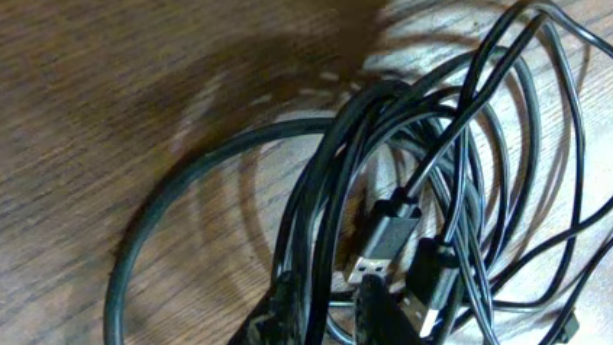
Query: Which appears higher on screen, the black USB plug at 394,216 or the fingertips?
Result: The black USB plug at 394,216 is higher in the frame.
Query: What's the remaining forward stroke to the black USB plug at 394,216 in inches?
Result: Estimated 1.5 inches.
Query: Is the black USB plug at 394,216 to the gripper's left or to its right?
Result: Pretty sure it's right.
